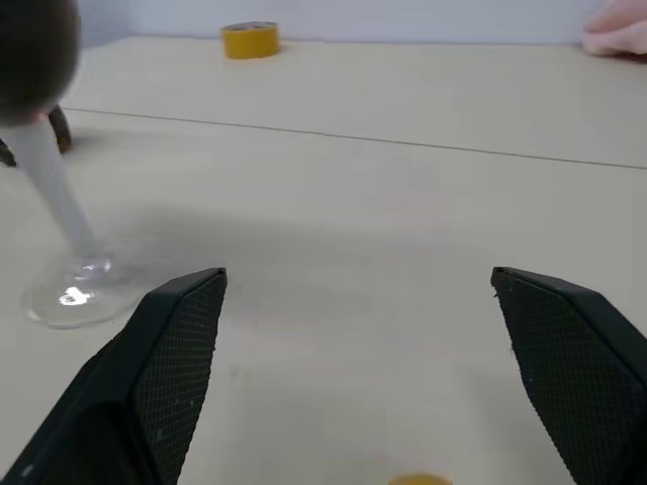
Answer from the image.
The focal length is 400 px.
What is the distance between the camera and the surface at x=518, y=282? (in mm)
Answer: 90
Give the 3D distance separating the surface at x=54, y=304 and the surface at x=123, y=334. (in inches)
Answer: 6.7
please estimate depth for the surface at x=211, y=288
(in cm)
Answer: 9.2
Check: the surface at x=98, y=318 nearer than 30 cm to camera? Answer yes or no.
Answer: Yes
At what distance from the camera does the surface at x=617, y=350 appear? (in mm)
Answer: 62
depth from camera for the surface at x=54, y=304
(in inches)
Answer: 7.8
